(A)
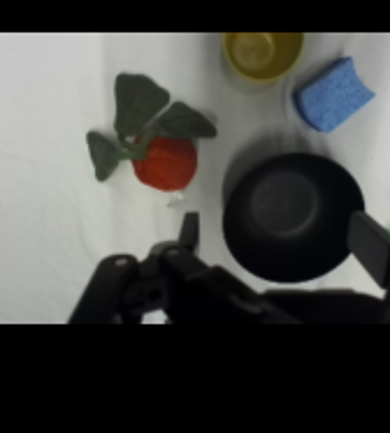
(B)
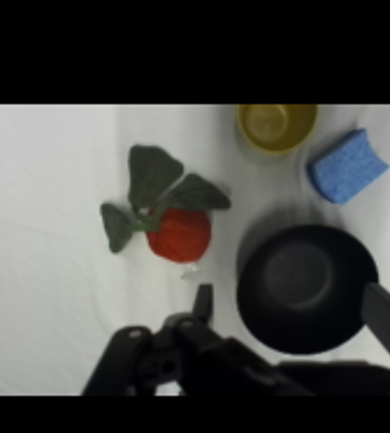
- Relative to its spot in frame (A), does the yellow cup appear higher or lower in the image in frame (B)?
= lower
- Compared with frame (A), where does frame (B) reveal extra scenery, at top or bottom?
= top
